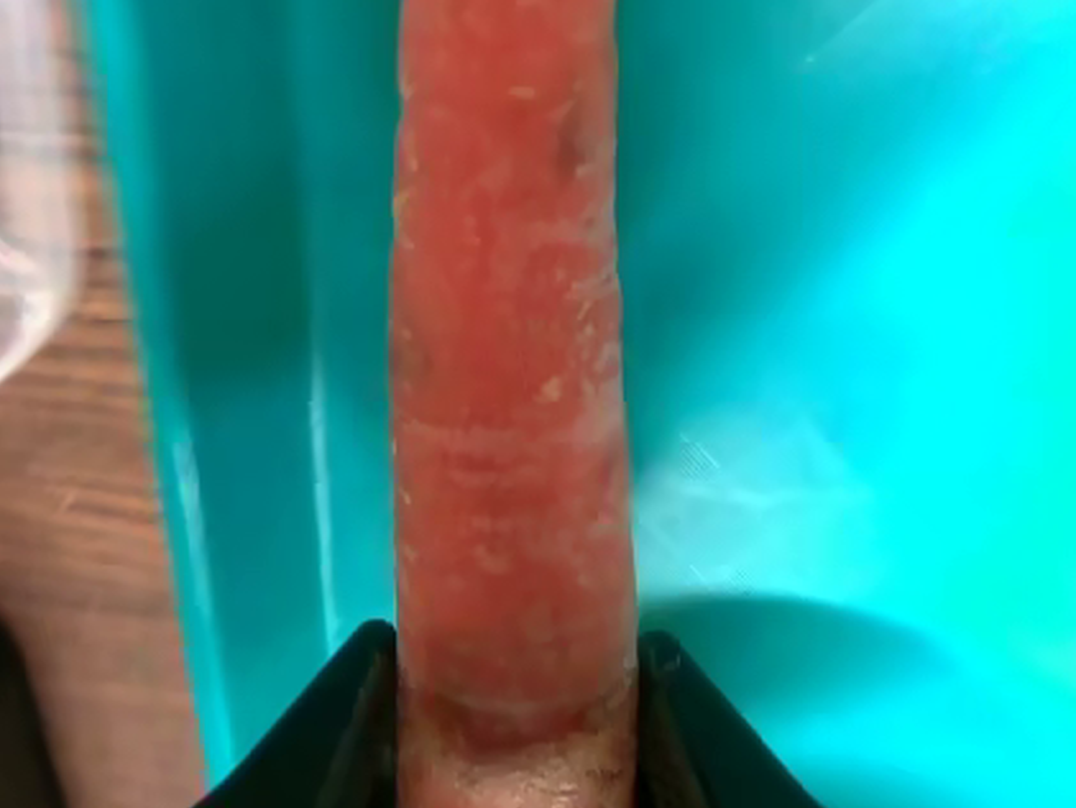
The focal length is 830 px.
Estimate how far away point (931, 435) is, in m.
0.103
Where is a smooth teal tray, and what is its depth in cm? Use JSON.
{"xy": [980, 126], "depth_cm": 8.6}
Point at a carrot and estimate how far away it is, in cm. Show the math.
Position in the image: (507, 372)
Endpoints: (392, 373), (620, 368)
Size in pixels = √((620 − 392)² + (373 − 368)²) = 228 px
Physical size ≈ 2.2 cm
Depth = focal length × physical size / size in pixels = 830 × 2.2 / 228 = 8.0 cm
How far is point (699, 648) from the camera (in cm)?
12.3
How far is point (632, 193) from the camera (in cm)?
9.4
